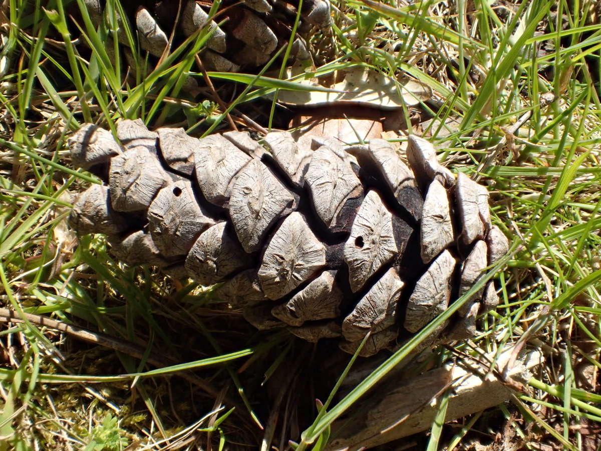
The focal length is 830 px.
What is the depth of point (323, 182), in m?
0.242
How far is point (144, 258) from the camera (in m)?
0.252
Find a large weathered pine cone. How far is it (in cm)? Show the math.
Pixel: (297, 228)
Edges: (74, 162), (495, 261)
Apparent size = √((495 − 74)² + (261 − 162)²) = 432 px
Physical size ≈ 12.8 cm
Distance from the camera = focal length × physical size / apparent size = 830 × 12.8 / 432 = 24.6 cm
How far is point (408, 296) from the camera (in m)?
0.248
